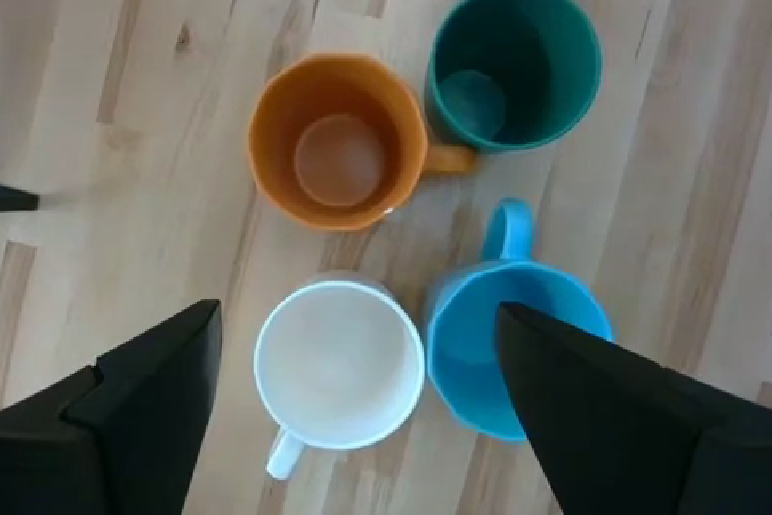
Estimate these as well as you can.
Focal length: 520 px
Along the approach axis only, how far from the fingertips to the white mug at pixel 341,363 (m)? about 0.182m
